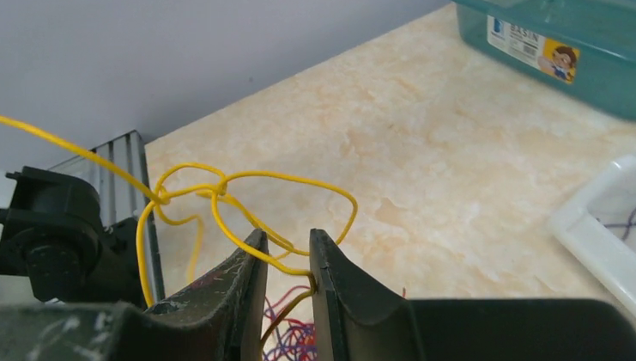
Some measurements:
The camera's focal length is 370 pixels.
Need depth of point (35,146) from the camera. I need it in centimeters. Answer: approx. 55.3 cm
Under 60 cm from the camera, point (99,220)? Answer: yes
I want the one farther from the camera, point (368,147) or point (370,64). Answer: point (370,64)
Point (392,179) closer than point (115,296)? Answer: no
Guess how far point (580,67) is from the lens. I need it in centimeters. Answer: approx. 38.9 cm
